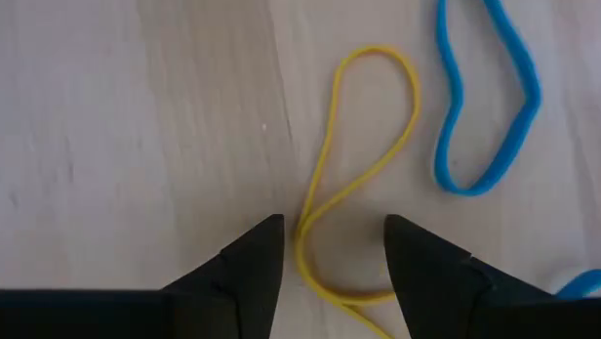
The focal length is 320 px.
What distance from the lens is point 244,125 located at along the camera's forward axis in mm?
114

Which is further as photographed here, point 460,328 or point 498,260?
point 498,260

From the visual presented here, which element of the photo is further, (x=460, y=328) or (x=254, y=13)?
(x=254, y=13)

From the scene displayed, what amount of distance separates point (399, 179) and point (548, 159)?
0.052 m

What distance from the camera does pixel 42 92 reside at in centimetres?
11.9

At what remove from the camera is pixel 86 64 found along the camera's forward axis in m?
0.117

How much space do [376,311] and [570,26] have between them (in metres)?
0.119

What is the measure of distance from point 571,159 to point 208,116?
0.419 feet

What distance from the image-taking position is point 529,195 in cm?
10.7

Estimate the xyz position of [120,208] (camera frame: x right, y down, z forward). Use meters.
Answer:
(-0.067, 0.014, 0.117)

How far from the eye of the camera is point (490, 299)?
55mm

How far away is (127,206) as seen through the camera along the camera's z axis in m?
0.117

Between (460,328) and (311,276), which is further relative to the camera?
(311,276)

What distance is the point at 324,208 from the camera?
111 mm

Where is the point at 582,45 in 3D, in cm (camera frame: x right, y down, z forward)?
(9.6, -4.2, 10.6)

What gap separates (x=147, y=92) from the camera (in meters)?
0.116

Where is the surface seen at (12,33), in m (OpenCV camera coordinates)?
(-0.108, -0.051, 0.119)

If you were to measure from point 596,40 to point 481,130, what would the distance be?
0.159 feet

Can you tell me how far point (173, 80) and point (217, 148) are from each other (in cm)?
2.9

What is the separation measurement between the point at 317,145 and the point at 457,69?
0.054 metres

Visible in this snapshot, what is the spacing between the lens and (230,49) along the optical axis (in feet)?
0.373
